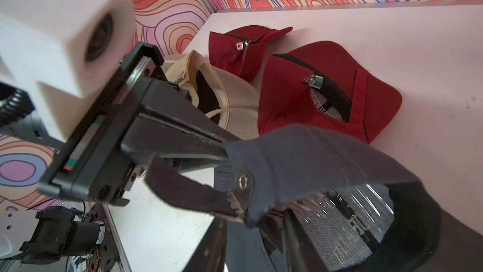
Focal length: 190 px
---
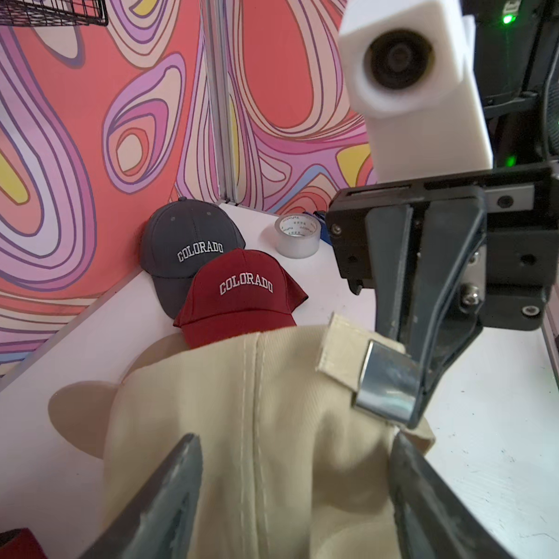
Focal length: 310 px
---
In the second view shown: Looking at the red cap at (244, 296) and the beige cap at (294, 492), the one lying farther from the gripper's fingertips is the red cap.
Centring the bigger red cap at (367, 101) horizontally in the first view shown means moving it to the left.
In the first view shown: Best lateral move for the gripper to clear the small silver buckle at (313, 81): left.
